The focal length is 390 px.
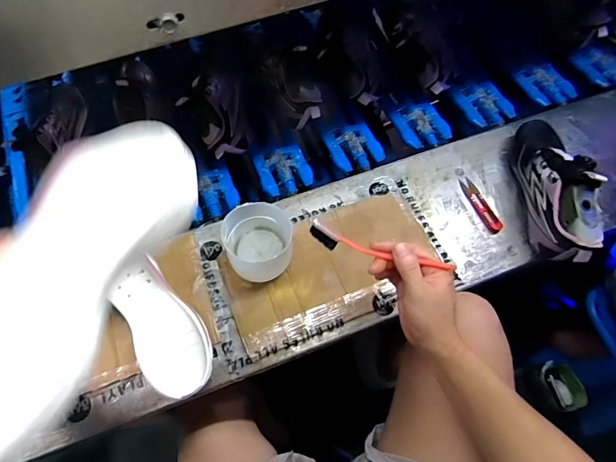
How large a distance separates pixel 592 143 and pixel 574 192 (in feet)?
0.78

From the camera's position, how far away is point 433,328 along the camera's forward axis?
1.415ft

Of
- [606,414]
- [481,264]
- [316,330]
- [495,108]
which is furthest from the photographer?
[606,414]

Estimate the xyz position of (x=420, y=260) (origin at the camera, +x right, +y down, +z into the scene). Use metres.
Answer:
(0.126, 0.033, 0.452)

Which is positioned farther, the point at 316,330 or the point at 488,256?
the point at 488,256

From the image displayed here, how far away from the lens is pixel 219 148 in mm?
651

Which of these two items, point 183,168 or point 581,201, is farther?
point 581,201

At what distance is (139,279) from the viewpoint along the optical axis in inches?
21.20

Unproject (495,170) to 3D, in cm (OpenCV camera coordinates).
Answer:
(31.3, -10.2, 67.5)

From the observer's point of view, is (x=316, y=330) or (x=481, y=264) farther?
(x=481, y=264)

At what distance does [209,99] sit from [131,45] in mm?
334

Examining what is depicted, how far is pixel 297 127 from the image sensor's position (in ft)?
2.35

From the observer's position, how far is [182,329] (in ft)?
1.69

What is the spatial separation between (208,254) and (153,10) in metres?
0.34

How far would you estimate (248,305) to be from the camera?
21.73 inches

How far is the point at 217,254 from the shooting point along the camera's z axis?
0.58 metres

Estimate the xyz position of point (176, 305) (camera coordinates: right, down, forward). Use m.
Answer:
(-0.184, 0.103, 0.527)

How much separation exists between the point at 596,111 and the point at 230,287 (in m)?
0.71

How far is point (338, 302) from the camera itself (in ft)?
1.84

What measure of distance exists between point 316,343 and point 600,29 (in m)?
0.81

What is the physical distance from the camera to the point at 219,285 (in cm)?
56.4

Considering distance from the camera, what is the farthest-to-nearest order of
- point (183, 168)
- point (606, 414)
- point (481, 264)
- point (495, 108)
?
point (606, 414)
point (495, 108)
point (481, 264)
point (183, 168)

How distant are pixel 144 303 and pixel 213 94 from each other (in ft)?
1.25
